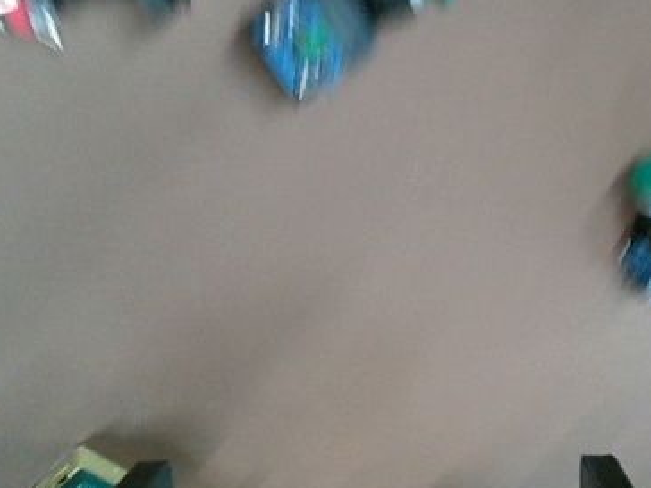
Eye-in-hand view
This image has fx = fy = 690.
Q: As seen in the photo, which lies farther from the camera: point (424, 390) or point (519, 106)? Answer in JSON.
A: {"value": "point (424, 390)"}
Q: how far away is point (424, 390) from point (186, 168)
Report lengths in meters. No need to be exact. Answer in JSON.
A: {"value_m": 0.18}
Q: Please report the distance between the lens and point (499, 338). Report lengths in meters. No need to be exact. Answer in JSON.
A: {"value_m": 0.37}
